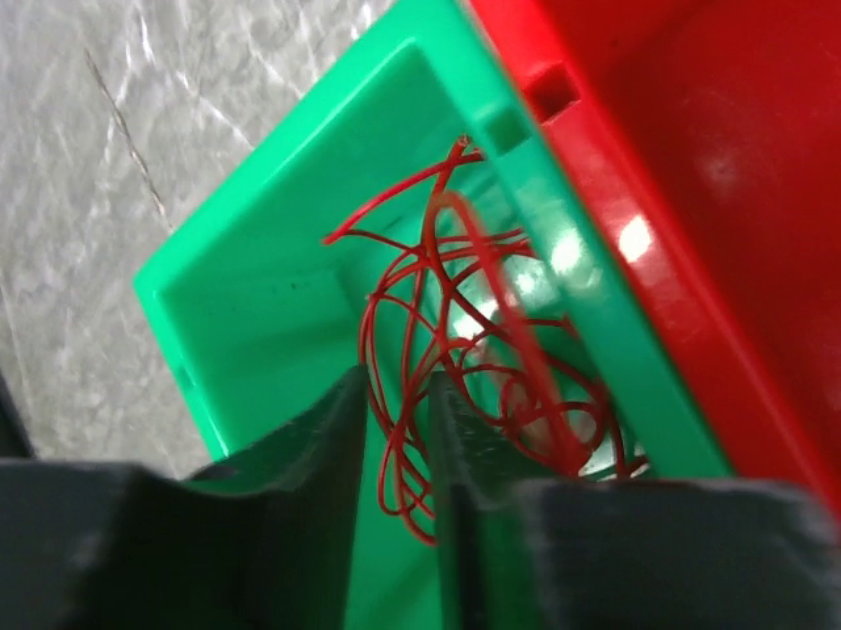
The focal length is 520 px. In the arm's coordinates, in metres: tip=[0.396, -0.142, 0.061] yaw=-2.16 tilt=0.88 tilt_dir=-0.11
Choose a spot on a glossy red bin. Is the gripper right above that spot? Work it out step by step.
Glossy red bin: pixel (687, 114)
Where the gripper would land: (454, 357)
Gap right in the image ≈ 0.069 m
Gap up in the image ≈ 0.075 m
Image right, in the arm's axes = (cos(yaw), sin(yaw)) = (cos(-2.16), sin(-2.16)) = (-0.556, -0.831)
Image up, in the arm's axes = (-sin(yaw), cos(yaw)) = (0.831, -0.556)
Move = gap right × image right + gap up × image up = 0.069 × (-0.556, -0.831) + 0.075 × (0.831, -0.556) = (0.024, -0.099) m
New position = tip + move = (0.396, -0.142) + (0.024, -0.099) = (0.420, -0.241) m
Length of the move = √(0.024² + (-0.099)²) = 0.102 m
Lined up (within 0.02 m)? 0.102 ≥ 0.02, so no
